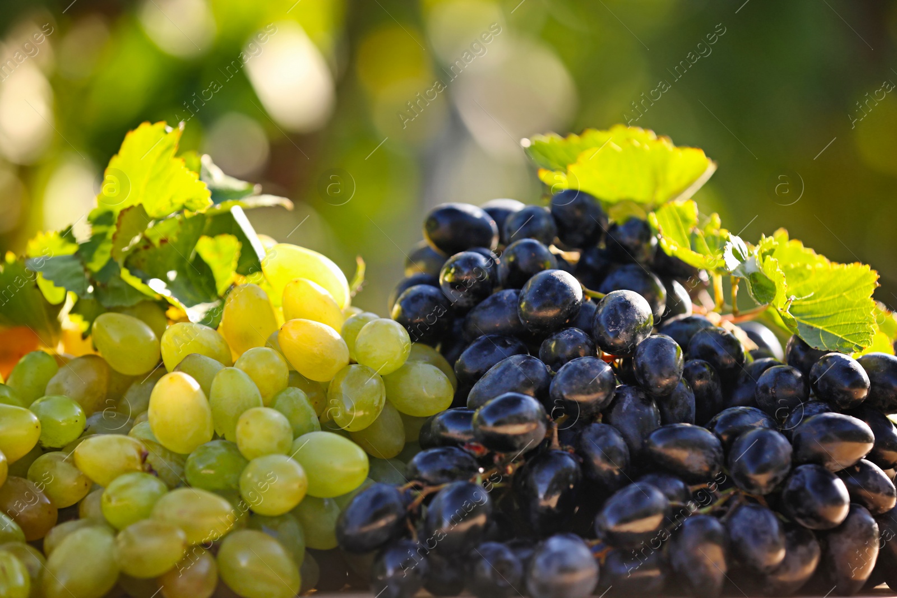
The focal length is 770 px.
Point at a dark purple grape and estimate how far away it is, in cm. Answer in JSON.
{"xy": [547, 490], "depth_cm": 21.7}
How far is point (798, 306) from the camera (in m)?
0.276
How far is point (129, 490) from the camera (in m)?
0.219
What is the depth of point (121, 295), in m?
0.298
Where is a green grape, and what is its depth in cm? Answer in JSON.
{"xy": [195, 514], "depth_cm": 21.3}
